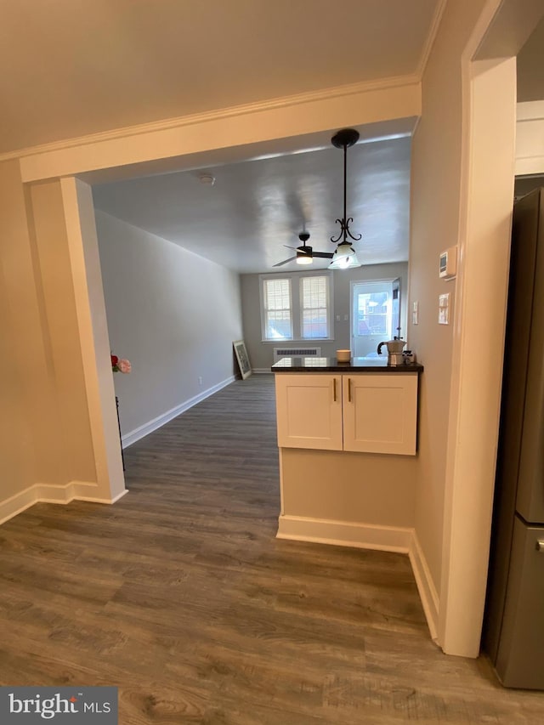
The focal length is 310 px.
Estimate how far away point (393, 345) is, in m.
1.819
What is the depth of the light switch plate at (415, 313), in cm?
180.1
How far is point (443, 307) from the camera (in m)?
1.289
